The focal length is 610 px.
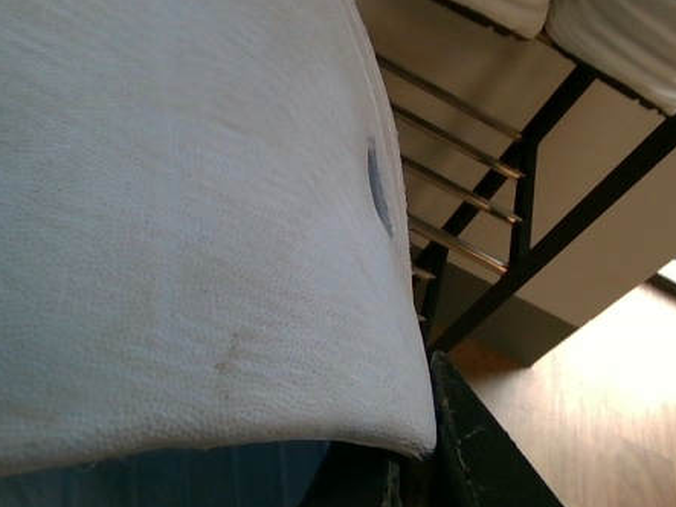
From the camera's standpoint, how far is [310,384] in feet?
0.213

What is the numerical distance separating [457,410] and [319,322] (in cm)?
2.3

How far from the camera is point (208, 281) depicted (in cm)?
6.3

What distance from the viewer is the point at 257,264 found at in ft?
0.217

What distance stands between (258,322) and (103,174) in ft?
0.073

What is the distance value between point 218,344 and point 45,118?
1.19 inches

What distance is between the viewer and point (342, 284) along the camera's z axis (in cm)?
7.2

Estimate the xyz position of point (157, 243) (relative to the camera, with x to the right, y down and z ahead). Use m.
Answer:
(-0.018, -0.001, 0.063)

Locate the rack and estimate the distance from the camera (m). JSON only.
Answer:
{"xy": [527, 158], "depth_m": 0.435}

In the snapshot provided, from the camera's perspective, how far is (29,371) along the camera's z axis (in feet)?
0.187

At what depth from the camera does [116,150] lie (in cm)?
6.5

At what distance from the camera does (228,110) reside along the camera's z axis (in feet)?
0.239

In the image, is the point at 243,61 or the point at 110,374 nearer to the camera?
the point at 110,374

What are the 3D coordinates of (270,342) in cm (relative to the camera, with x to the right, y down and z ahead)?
(-0.7, 0.9, 6.4)

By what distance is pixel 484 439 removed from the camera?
0.074 meters
